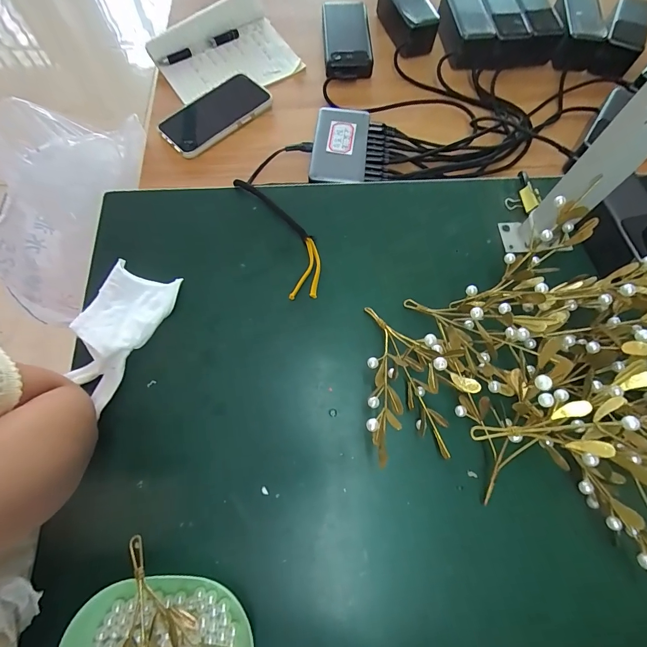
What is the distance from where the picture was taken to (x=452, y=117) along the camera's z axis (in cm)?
51.8

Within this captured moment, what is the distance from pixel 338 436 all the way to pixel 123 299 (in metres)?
0.27

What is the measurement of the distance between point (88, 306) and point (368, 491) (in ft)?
1.12

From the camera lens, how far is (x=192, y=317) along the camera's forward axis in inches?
15.22

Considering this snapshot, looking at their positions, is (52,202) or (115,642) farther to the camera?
(52,202)

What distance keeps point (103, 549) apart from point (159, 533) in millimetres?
45

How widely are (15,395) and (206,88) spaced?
1.650 ft

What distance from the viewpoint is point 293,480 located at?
1.088 feet

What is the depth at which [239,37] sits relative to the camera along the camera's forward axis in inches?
22.24

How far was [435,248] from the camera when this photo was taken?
0.41m

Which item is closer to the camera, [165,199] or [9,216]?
[165,199]

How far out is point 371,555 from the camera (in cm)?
31.2

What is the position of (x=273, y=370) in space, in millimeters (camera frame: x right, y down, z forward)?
(-51, 48, 365)

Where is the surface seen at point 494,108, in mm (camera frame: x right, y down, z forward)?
(249, -313, 518)

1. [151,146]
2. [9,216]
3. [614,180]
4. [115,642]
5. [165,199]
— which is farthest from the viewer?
[9,216]

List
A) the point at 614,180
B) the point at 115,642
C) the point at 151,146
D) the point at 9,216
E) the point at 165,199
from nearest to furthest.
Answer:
1. the point at 115,642
2. the point at 614,180
3. the point at 165,199
4. the point at 151,146
5. the point at 9,216

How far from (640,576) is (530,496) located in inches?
4.09

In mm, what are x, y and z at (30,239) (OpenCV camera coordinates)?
(-488, -140, 591)

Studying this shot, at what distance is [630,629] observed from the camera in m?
0.30

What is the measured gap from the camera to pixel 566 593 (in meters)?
0.31

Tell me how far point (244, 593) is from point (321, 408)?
0.544 feet

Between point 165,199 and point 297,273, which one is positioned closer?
point 297,273

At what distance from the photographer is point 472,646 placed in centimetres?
28.9
